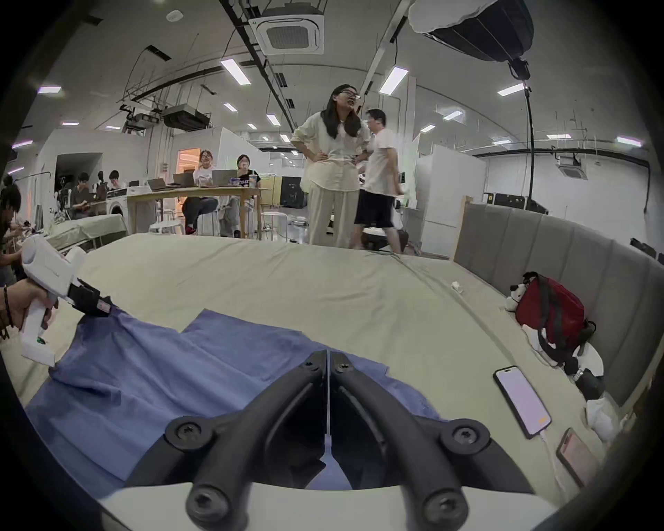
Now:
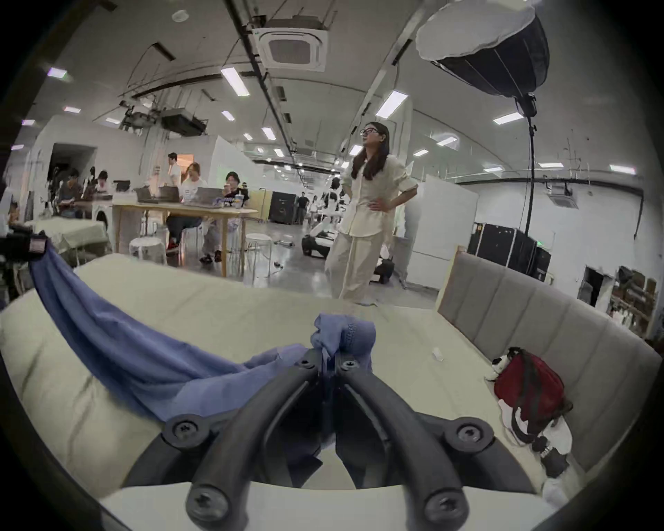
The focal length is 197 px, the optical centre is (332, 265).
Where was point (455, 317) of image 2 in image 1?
[470, 263]
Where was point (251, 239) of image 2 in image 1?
[267, 217]
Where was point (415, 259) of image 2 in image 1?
[428, 228]
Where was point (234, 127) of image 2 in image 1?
[238, 118]
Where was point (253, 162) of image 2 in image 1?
[260, 150]
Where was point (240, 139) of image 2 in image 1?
[244, 129]
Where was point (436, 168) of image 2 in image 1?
[445, 143]
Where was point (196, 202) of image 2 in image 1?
[212, 184]
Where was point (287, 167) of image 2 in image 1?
[295, 152]
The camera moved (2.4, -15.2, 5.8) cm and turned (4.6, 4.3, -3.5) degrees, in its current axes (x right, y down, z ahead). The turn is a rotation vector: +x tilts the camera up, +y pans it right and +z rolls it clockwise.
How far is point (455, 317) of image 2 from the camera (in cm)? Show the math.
In image 1: (470, 263)
Lens distortion: too large to triangulate
Depth ≈ 80.8 cm
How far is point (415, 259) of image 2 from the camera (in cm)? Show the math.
In image 1: (428, 228)
Lens distortion: too large to triangulate
Depth ≈ 284.1 cm
